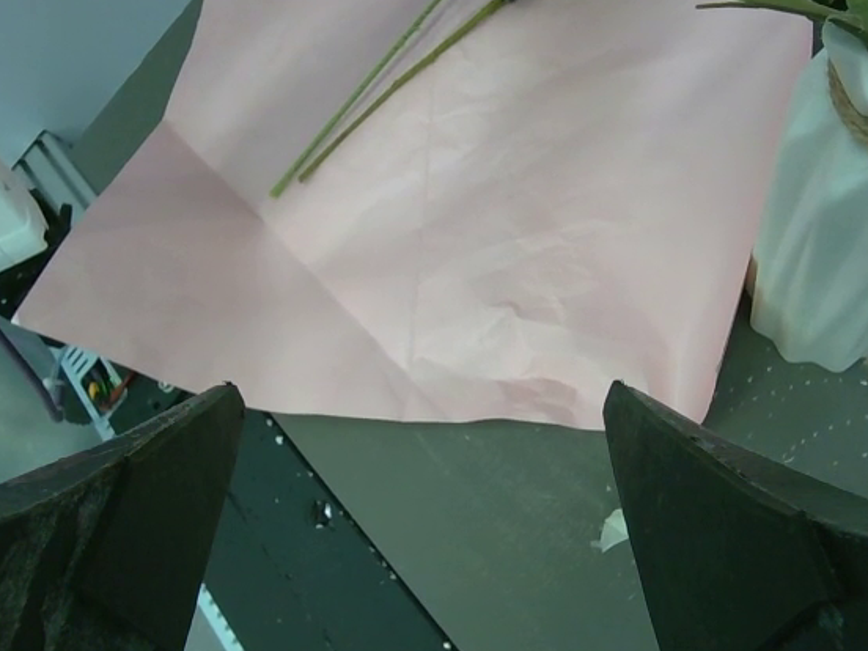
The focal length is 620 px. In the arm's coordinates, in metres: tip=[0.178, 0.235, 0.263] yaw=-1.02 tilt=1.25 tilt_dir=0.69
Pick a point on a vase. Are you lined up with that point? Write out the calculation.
Vase: pixel (849, 242)
Where the gripper would land if it went straight down: (586, 483)
Gap right in the image ~ 0.114 m
Gap up in the image ~ 0.056 m
Image right, in the arm's axes = (cos(yaw), sin(yaw)) = (cos(-1.02), sin(-1.02)) = (0.523, -0.852)
Image up, in the arm's axes = (-sin(yaw), cos(yaw)) = (0.852, 0.523)
Move = gap right * image right + gap up * image up = 0.114 * (0.523, -0.852) + 0.056 * (0.852, 0.523) = (0.107, -0.068) m
Goal = tip + move = (0.178, 0.235) + (0.107, -0.068) = (0.285, 0.167) m
Length of the move = sqrt(0.107**2 + (-0.068)**2) = 0.127 m
Lined up (within 0.02 m)? 0.127 >= 0.02, so no
